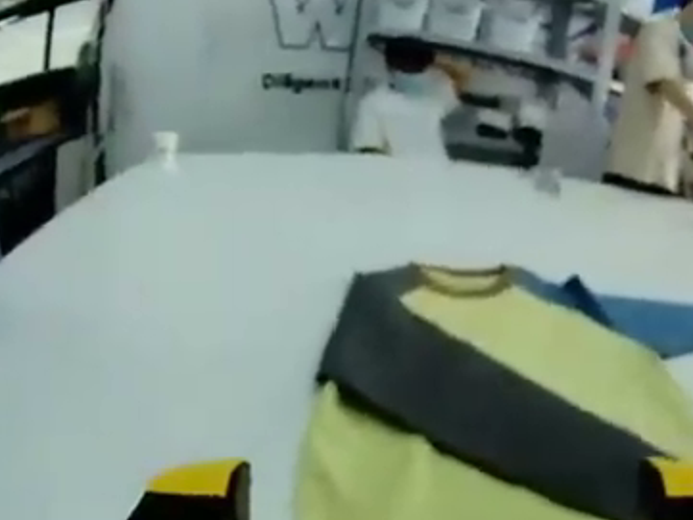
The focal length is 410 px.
[request] The spot at x=315, y=8 or the spot at x=486, y=169: which one is farther away from the camera?
[reply] spot at x=315, y=8
[request] The spot at x=112, y=463 or the spot at x=93, y=258: which one is farther away from the camera?
[reply] spot at x=93, y=258
[request] Let me know whether the spot at x=139, y=428 is farther from the camera than 200 mm.
[reply] Yes
[request] How far from the spot at x=139, y=428 is the spot at x=486, y=169 in mm?
[reply] 1111
[request] i need the depth for the spot at x=574, y=423
(in mm)
[reply] 261
[request] Determine whether the spot at x=430, y=417 is located at a distance greater than 600 mm from the camera.
[reply] No
